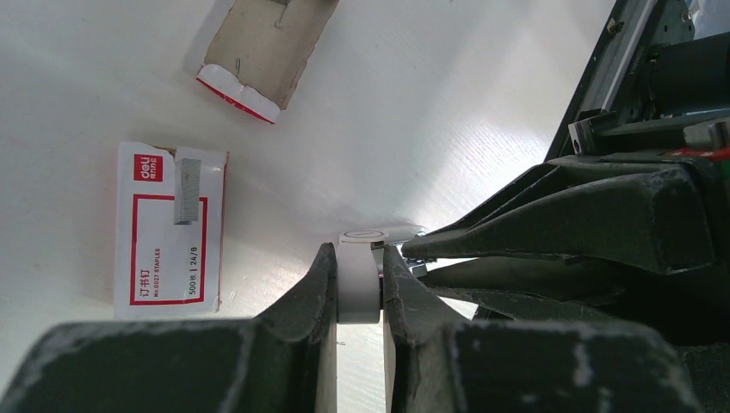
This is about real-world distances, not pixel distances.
Q: Kindly provide the distance between point (20, 312) and point (554, 64).
A: Somewhere around 0.346 meters.
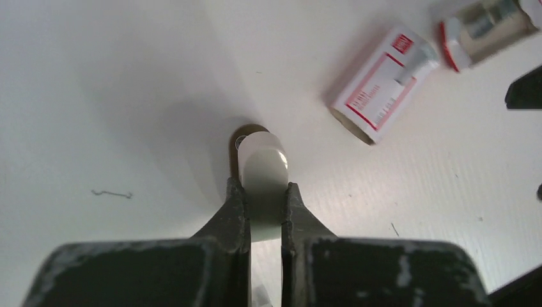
Q: Kindly provide the distance between point (291, 192) and point (222, 163).
A: Somewhere around 0.063 meters.
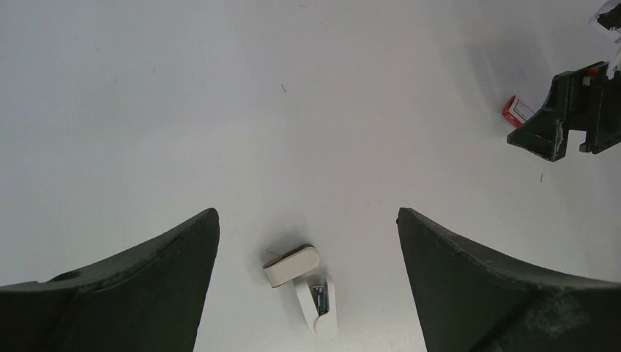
Q: Kindly provide the distance between point (125, 314) and point (534, 191).
A: Somewhere around 0.525 meters.
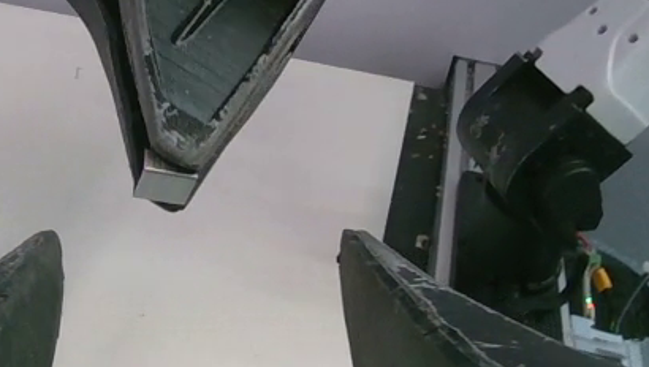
Q: Kindly provide the distance between point (184, 332) and point (391, 301).
A: Somewhere around 0.338 meters.
